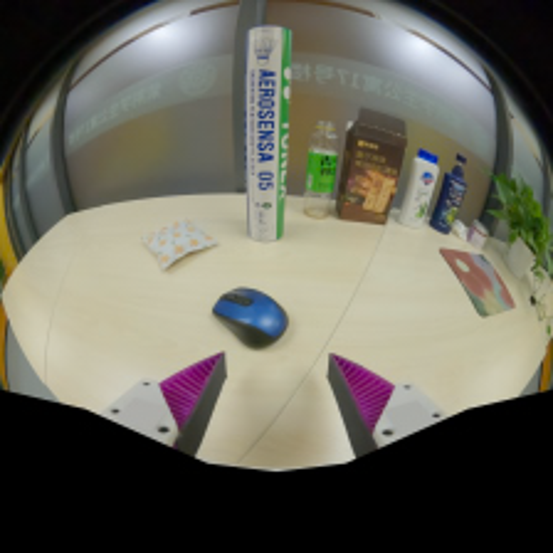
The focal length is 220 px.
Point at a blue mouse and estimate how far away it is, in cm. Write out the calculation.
Position in the image: (248, 314)
Edges: (235, 333), (269, 296)
Size in the image = √((269 − 235)² + (333 − 296)²) = 50 px
Actual size ≈ 5.4 cm
Depth = focal length × actual size / size in the image = 220 × 5.4 / 50 = 23.8 cm
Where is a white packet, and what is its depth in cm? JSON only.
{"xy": [176, 243], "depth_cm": 33.0}
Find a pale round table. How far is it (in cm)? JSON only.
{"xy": [99, 285], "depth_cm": 28.8}
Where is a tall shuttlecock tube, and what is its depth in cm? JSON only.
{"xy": [265, 129], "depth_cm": 24.8}
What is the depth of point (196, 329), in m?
0.245
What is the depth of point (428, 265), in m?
0.350
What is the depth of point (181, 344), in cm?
22.8
